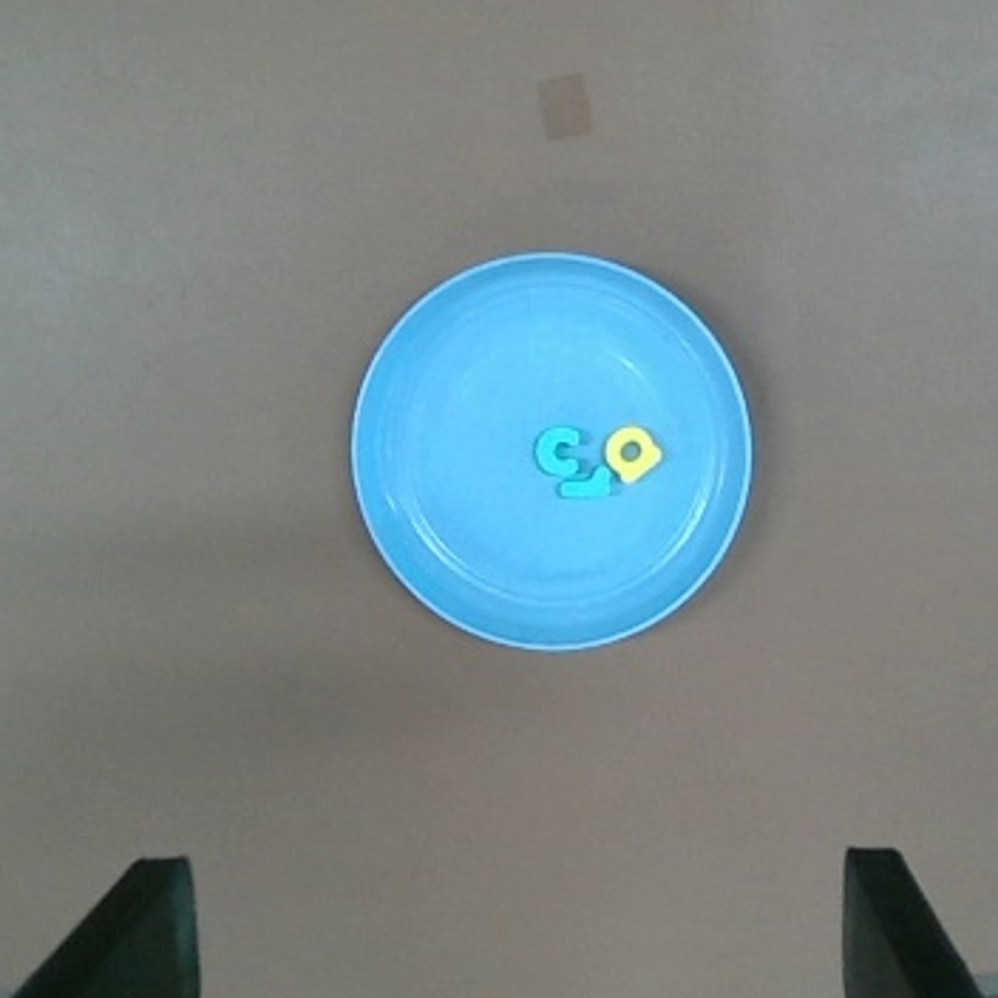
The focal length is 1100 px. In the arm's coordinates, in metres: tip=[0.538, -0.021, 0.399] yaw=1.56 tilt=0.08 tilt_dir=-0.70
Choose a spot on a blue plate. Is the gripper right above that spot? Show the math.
Blue plate: at (525, 395)
Where the gripper would land: (616, 468)
Offset right in the picture ≈ -0.044 m
Offset up in the picture ≈ 0.038 m
Picture right, in the arm's axes = (cos(yaw), sin(yaw)) = (cos(1.56), sin(1.56)) = (0.011, 1.000)
Picture up, in the arm's axes = (-sin(yaw), cos(yaw)) = (-1.000, 0.011)
Move = offset right × picture right + offset up × picture up = -0.044 × (0.011, 1.000) + 0.038 × (-1.000, 0.011) = (-0.038, -0.044) m
Goal = tip + move = (0.538, -0.021) + (-0.038, -0.044) = (0.500, -0.065) m
Distance to move = √((-0.038)² + (-0.044)²) = 0.058 m
Lined up (within 0.02 m)? 0.058 ≥ 0.02, so no
